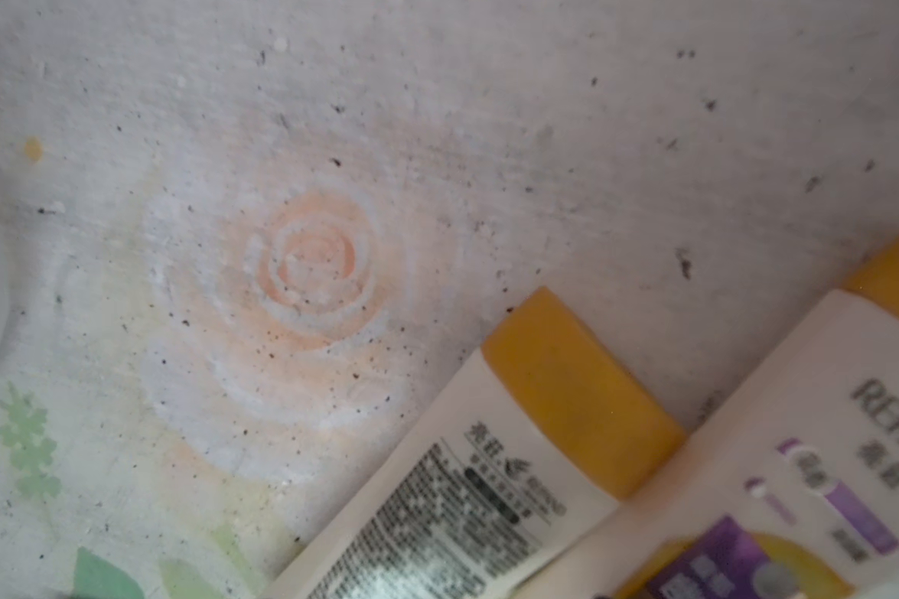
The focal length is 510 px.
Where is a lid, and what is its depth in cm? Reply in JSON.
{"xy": [579, 395], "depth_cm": 10.0}
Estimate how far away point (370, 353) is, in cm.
13.2
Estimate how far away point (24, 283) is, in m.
0.152
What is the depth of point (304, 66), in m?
0.124
